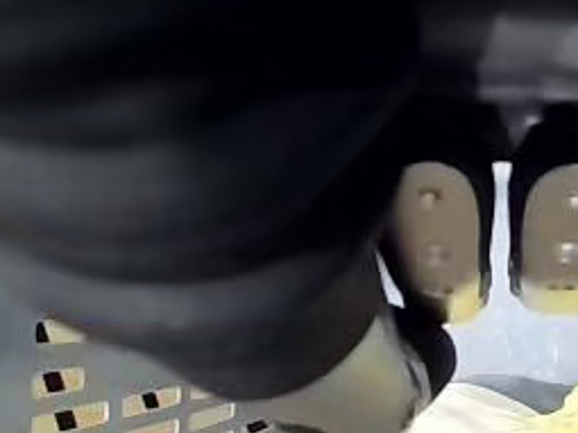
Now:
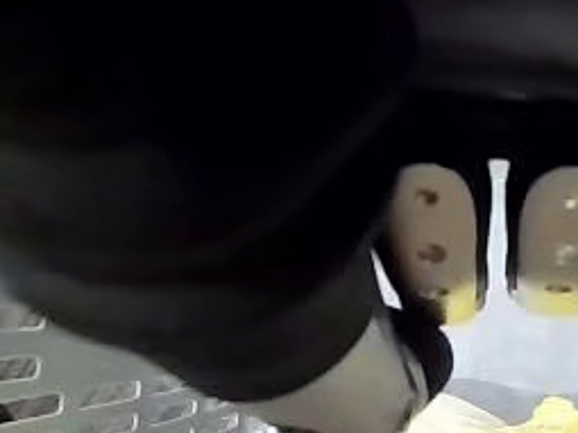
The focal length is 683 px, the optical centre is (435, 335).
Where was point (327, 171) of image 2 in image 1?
on the gripper
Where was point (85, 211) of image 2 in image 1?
on the gripper
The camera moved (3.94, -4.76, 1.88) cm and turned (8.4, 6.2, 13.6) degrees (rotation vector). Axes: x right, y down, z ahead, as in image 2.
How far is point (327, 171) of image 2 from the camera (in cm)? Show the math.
In image 1: it moves with the camera, so can't triangulate
Depth ~ 6.0 cm
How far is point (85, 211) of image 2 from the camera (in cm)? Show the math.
In image 1: it moves with the camera, so can't triangulate
Depth ~ 5.4 cm
